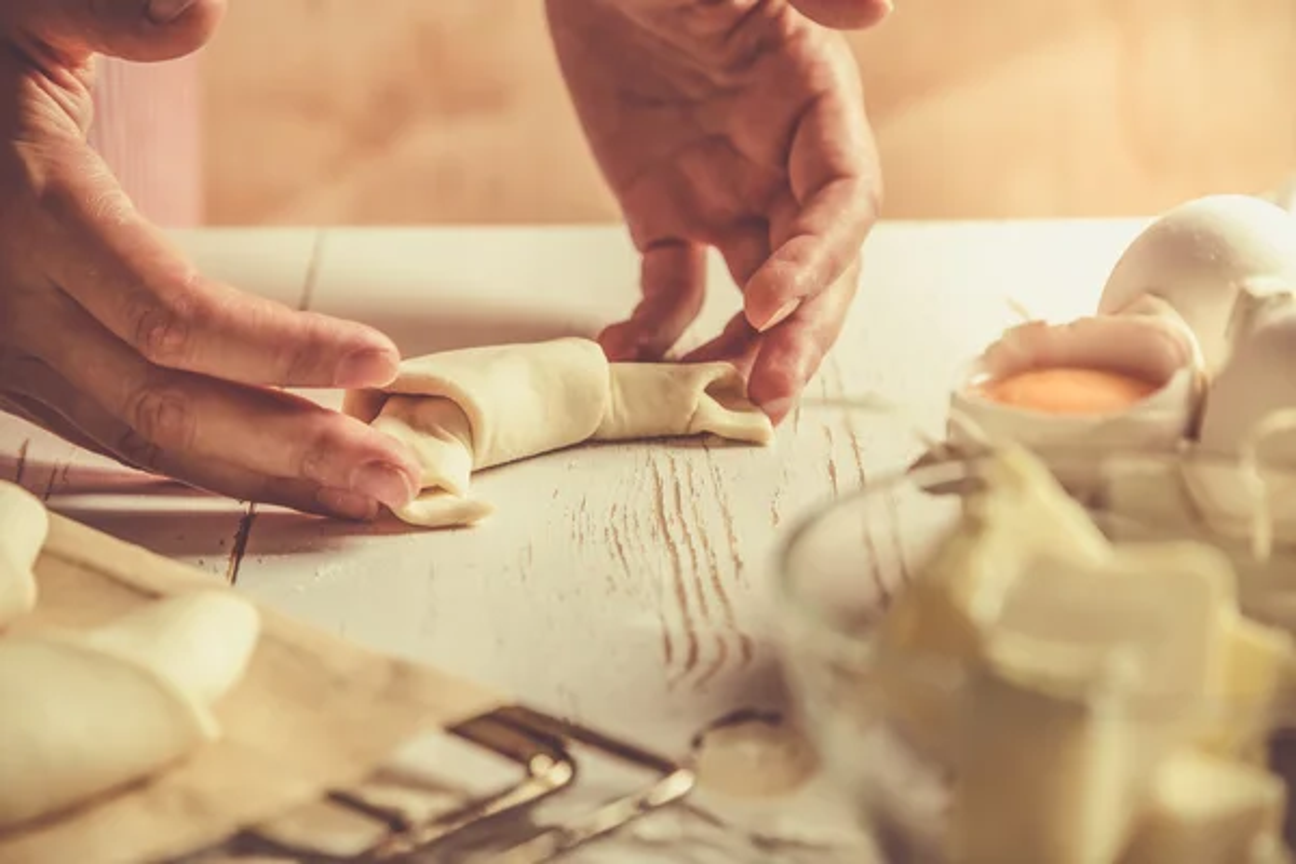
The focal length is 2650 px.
Question: I'd like the real length of the egg shell seen at (1089, 353), please. (Unit: centimetres)
Answer: 4.7

Question: What size is the egg yolk along its longest edge, in centimetres?
Answer: 3.4

Question: Can you estimate how far the rolled dough croissant seen at (538, 413) is from the egg shell seen at (1089, 353), in centimetres?
Answer: 13.2

Question: What's the distance to the egg shell seen at (1089, 353) from the camera position, in centimetres?
Answer: 51.8

Question: Tell me the distance from the viewpoint to the rolled dough croissant seen at (538, 413). (Unit: centimetres)
Answer: 58.9

Question: The rolled dough croissant seen at (538, 413), length end to end, in centimetres?
Answer: 8.8

